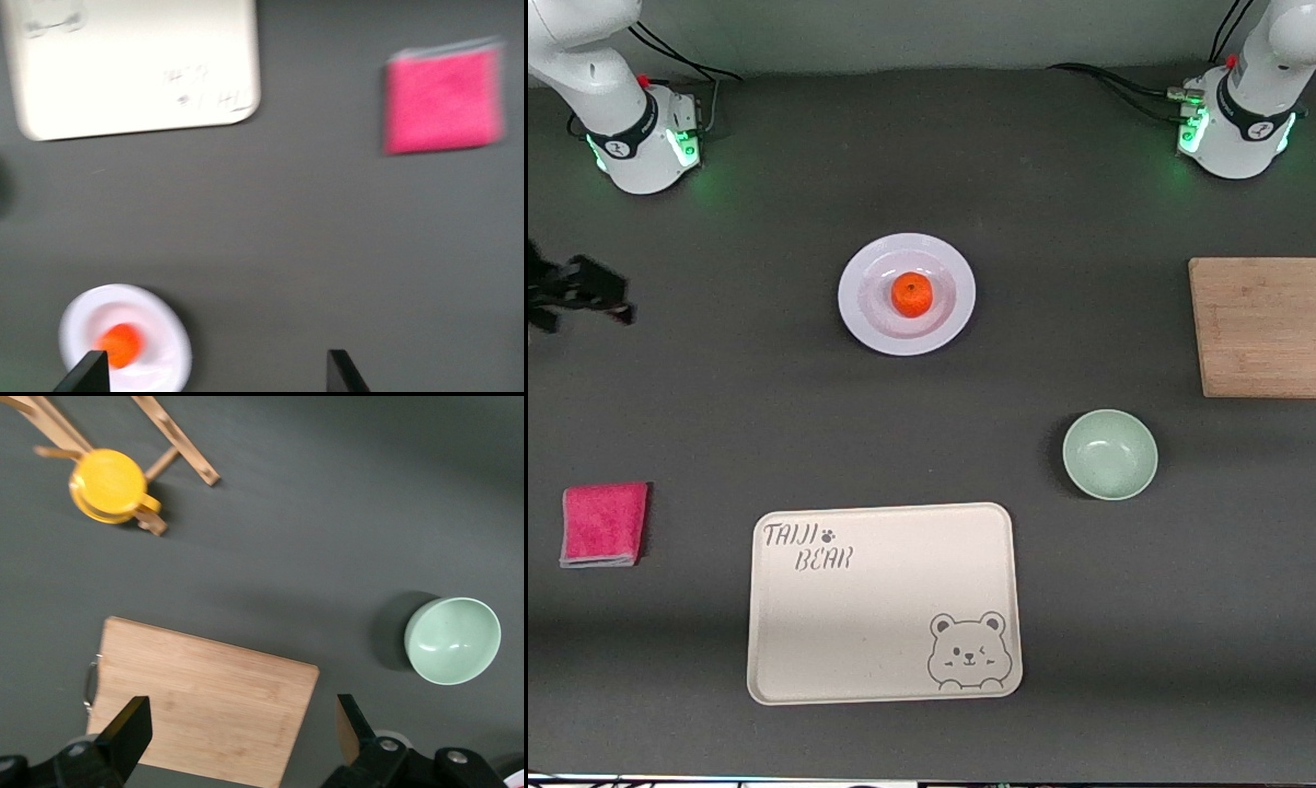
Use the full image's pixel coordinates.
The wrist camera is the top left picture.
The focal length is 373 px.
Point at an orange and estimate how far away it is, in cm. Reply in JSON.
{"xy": [119, 345], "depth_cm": 57.7}
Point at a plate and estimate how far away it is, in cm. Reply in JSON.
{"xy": [163, 373], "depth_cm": 60.3}
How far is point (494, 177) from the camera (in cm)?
45.8
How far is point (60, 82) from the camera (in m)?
0.571
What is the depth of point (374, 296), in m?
0.519
